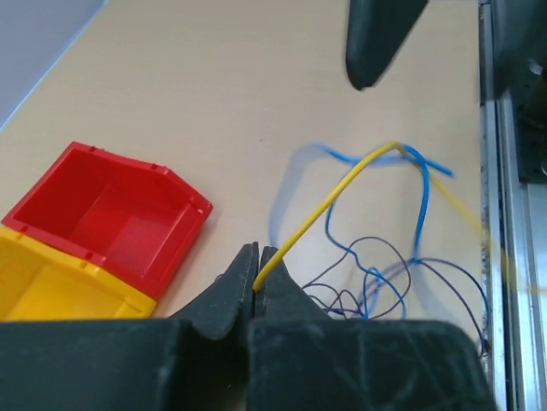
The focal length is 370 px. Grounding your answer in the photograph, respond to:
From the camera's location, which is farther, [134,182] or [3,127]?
[3,127]

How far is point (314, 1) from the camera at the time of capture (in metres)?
0.661

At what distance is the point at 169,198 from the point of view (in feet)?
1.414

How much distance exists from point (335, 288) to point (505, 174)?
24.5 cm

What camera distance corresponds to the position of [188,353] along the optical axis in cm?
4.2

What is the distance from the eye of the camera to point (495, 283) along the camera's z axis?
1.183ft

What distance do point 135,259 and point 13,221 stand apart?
0.425 feet

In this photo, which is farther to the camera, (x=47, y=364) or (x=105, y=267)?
(x=105, y=267)

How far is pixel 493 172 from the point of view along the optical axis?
427 millimetres

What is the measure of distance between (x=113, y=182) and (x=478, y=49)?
55.5 centimetres

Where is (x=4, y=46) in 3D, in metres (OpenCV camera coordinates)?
(-0.427, -0.253, 0.580)

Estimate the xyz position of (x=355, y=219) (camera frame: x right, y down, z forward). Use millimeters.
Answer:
(94, 16, 419)

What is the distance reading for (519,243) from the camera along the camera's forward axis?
1.232ft

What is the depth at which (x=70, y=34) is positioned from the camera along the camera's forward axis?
69.4 centimetres

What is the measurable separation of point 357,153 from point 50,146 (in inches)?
17.83

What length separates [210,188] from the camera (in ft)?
1.542

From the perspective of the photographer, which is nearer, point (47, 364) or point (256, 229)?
point (47, 364)
